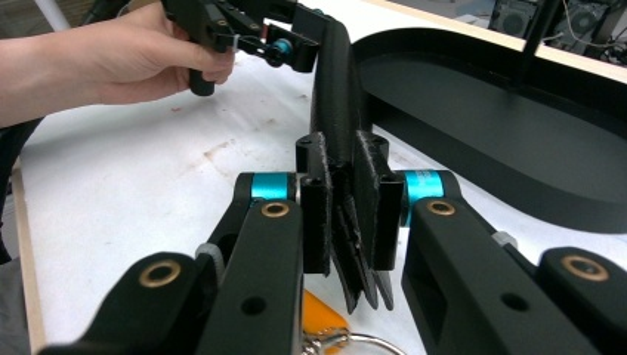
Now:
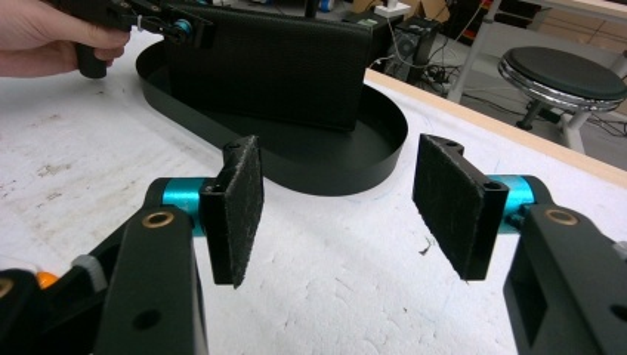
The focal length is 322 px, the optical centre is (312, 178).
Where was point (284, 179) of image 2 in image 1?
[531, 205]
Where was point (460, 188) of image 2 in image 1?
on the gripper
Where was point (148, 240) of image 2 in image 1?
on the gripper
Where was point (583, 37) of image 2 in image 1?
out of view
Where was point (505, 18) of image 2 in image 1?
out of view
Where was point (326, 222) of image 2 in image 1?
hidden
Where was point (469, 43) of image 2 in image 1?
out of view
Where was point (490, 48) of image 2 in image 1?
out of view
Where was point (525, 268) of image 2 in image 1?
on the gripper
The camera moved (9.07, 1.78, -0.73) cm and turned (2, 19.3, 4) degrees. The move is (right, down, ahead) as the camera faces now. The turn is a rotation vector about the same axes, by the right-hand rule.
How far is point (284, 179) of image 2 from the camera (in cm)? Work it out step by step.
Same point in image 1: (531, 205)
Lens distortion: small
Without the rotation = (531, 205) rotated by (-2, -19.3, -4) degrees = (400, 202)
Disparity in x = 400 - 284 = 116 px
Pixels from centre = 400 - 312 = 88 px
Depth = (focal length * move right - pixels from centre * move ahead) / disparity = (322 * 9.07 - 88 * (-0.73)) / 116 = (2920.54 - (-64.24)) / 116 = 2984.78 / 116 = 25.7 cm
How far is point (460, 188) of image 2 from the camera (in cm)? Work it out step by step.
Same point in image 1: it moves with the camera, so can't triangulate
Depth by eye ~ 8.7 cm
